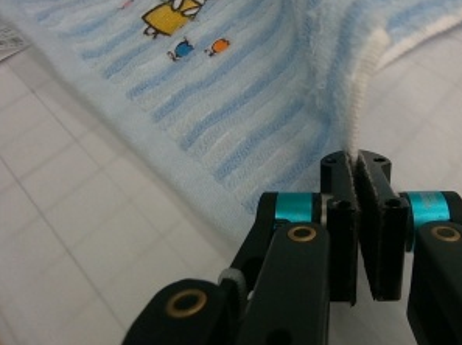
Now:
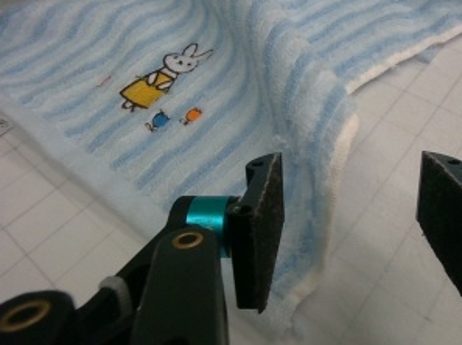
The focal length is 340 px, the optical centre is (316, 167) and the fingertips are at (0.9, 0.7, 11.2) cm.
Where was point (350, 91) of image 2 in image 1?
[412, 45]
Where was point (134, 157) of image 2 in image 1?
[153, 87]
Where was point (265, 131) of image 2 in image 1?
[299, 69]
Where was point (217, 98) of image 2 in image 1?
[248, 29]
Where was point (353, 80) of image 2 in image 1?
[418, 30]
